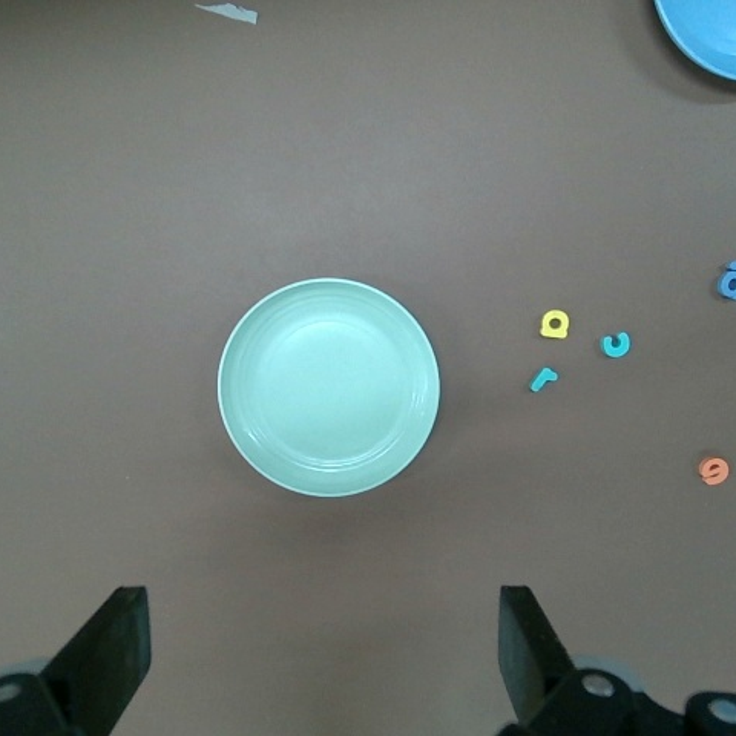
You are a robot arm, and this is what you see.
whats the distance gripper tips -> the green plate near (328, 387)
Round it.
The green plate near (328, 387) is 39cm away.

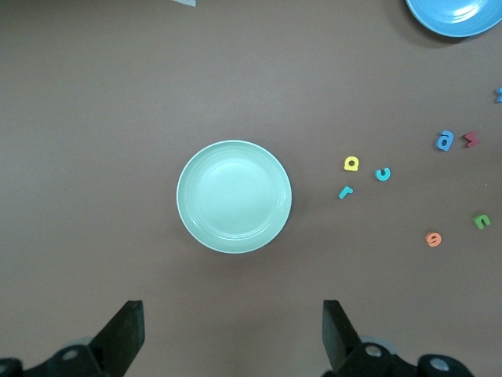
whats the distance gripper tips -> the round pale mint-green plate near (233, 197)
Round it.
The round pale mint-green plate near (233, 197) is 38cm away.

